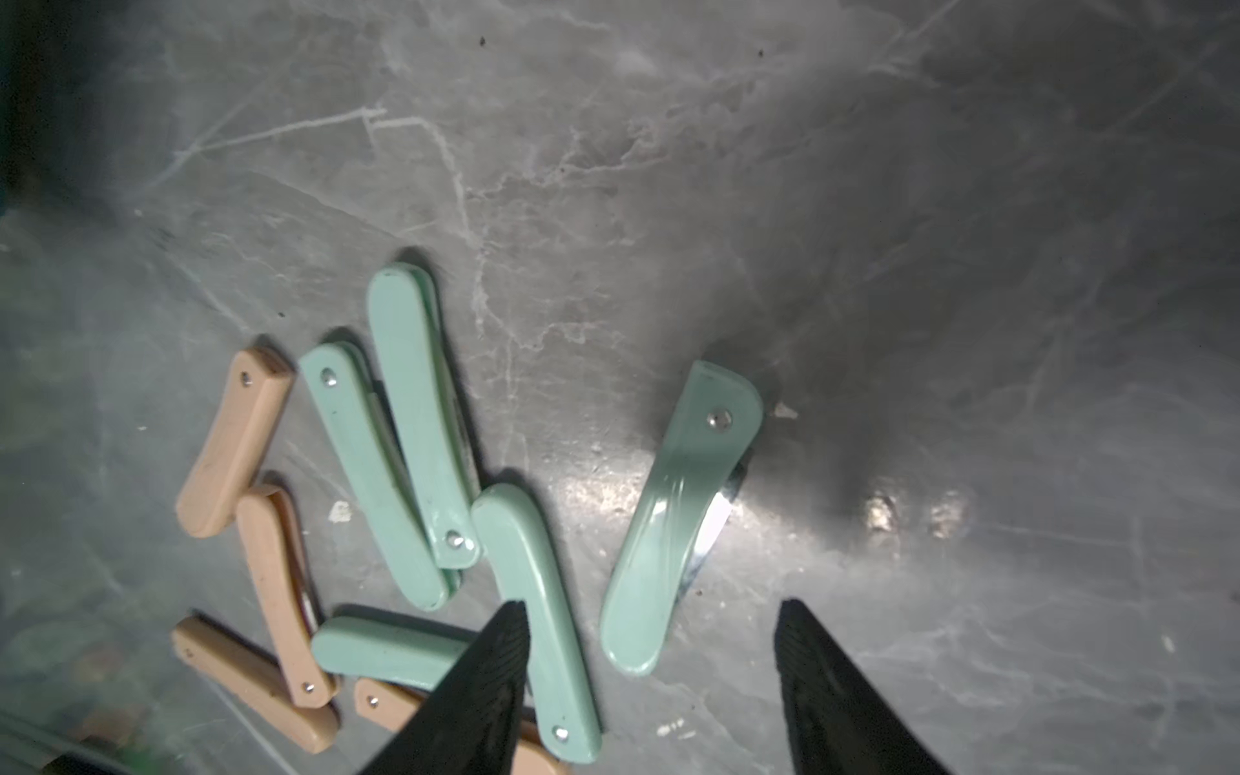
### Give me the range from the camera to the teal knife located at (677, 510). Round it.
13 cm

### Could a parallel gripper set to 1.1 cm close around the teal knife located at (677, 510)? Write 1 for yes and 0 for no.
0

